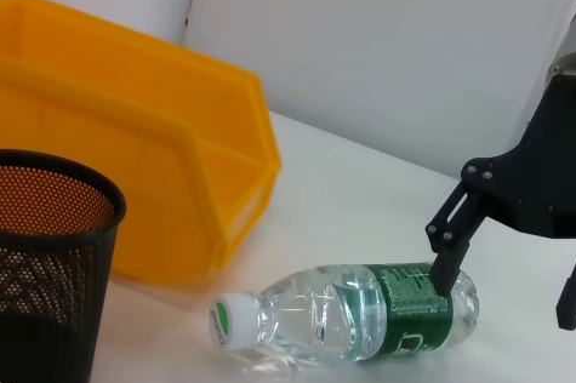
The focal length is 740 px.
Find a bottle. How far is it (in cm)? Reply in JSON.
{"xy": [347, 313], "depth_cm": 43.2}
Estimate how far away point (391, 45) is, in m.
0.83
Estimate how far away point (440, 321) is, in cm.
46.6
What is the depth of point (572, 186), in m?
0.40
